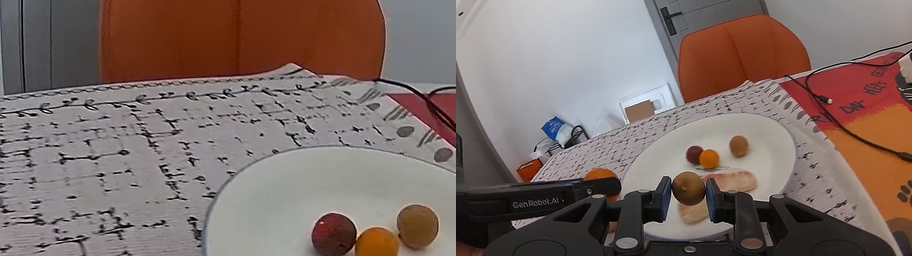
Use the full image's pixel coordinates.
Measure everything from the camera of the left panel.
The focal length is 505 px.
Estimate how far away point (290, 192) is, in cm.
29.5
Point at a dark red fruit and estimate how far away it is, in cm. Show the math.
Location: (333, 234)
Endpoints: (314, 251), (351, 221)
Size in pixels = sqrt((351 - 314)^2 + (251 - 221)^2) = 48 px
True size: about 2.6 cm
Depth = focal length * true size / size in pixels = 505 * 2.6 / 48 = 27.4 cm
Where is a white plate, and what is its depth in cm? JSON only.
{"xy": [255, 207], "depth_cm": 27.3}
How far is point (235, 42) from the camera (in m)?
0.753
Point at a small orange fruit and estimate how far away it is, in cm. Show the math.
Location: (377, 248)
Endpoints: (354, 249), (398, 249)
Size in pixels = 398 - 354 = 44 px
True size: about 2.5 cm
Depth = focal length * true size / size in pixels = 505 * 2.5 / 44 = 28.7 cm
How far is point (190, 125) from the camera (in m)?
0.383
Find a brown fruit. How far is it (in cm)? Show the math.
Location: (417, 225)
Endpoints: (417, 204), (417, 250)
Size in pixels = 250 - 204 = 46 px
True size: about 2.8 cm
Depth = focal length * true size / size in pixels = 505 * 2.8 / 46 = 30.7 cm
